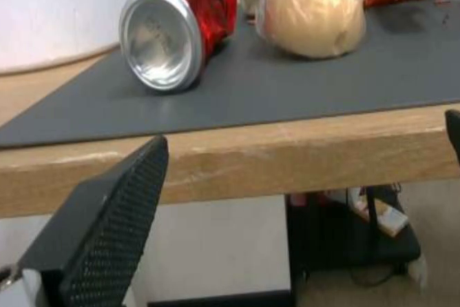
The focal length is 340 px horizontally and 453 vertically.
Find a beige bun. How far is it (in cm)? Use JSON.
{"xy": [315, 11], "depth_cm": 24.0}
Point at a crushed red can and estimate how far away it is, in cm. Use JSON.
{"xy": [174, 23], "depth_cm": 20.9}
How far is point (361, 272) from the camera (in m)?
1.15
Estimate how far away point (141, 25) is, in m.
0.21
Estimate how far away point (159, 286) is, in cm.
104.8
